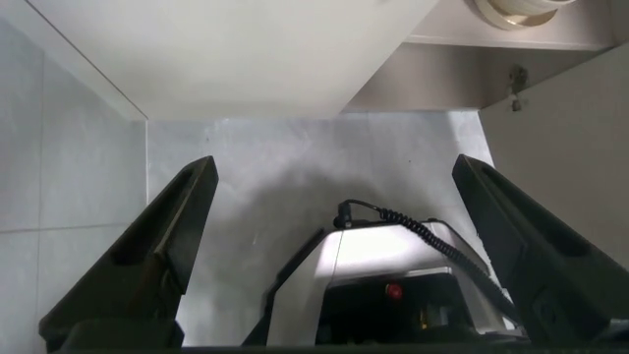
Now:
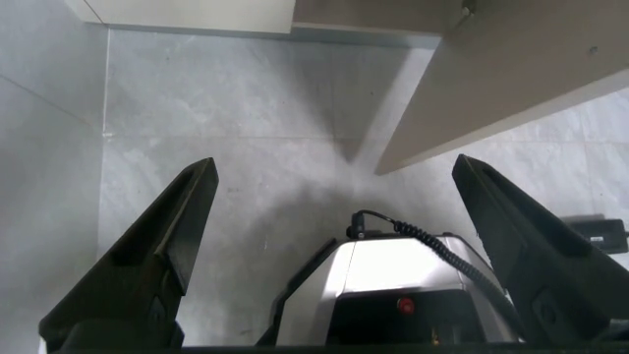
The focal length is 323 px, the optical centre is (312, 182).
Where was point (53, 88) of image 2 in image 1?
[111, 208]
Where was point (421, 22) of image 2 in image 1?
[464, 97]
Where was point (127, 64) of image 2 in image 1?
[166, 149]
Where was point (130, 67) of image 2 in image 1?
[169, 152]
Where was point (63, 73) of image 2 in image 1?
[117, 187]
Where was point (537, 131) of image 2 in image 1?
hidden
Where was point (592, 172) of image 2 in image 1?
hidden
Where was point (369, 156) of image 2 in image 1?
hidden
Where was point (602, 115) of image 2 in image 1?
hidden
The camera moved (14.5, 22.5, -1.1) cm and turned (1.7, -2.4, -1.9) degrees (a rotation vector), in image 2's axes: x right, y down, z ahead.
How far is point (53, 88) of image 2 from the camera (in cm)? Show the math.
In image 1: (111, 208)
Lens distortion: small
With the camera's turn undone = (111, 208) rotated by (-1.7, 2.4, 1.9) degrees = (128, 211)
Disparity in y = 211 - 88 = 123 px
Pixels from centre = 211 - 182 = 29 px
Depth = (focal length * move down - pixels from centre * move ahead) / disparity = (323 * 22.5 - 29 * (-1.1)) / 123 = (7267.5 - (-31.9)) / 123 = 7299.4 / 123 = 59.3 cm
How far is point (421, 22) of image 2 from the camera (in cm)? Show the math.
In image 1: (464, 97)
Lens distortion: small
With the camera's turn undone = (464, 97) rotated by (-1.7, 2.4, 1.9) degrees = (482, 111)
Disparity in y = 111 - 22 = 89 px
Pixels from centre = 111 - 182 = -71 px
Depth = (focal length * move down - pixels from centre * move ahead) / disparity = (323 * 22.5 - (-71) * (-1.1)) / 89 = (7267.5 - 78.1) / 89 = 7189.4 / 89 = 80.8 cm
